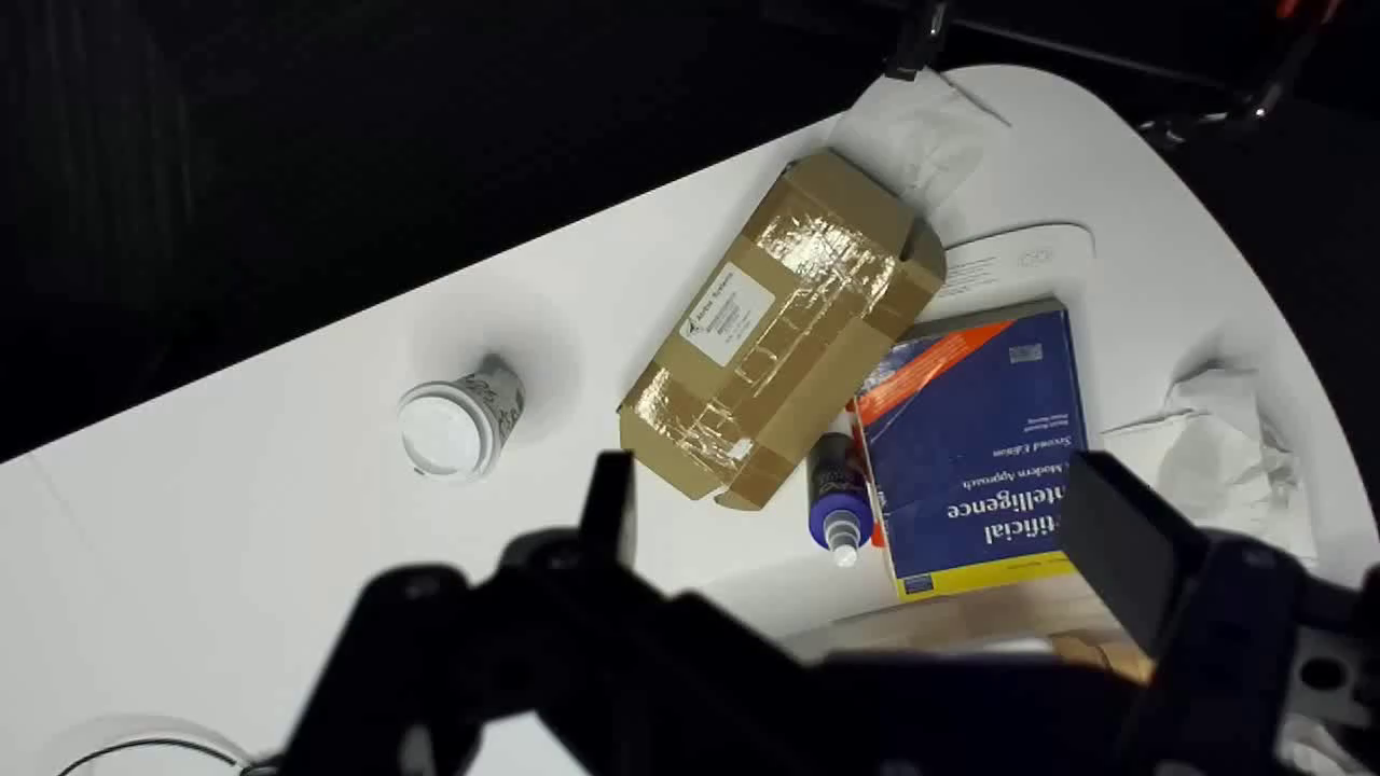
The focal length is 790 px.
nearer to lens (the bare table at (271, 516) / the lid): The lid
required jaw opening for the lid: 70 millimeters
